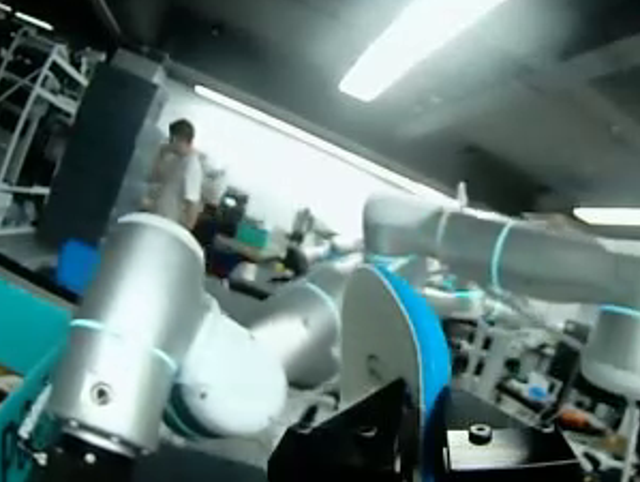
Looking through the camera, the point at 516,395 is about 2.20 metres away.
The 3D distance between the point at 409,88 and the point at 598,148 comes to 1.72 metres.
The camera is separated from the point at 58,110 by 3.97 metres.
In terms of distance to the camera, between the point at 491,76 and the point at 638,101 the larger belongs to the point at 491,76.
The direct distance between the point at 516,395 and the point at 58,110 works out to 4.69 metres.
From the lens, the point at 437,80 is about 3.43 metres away.
The depth of the point at 409,88 is 3.72 metres.
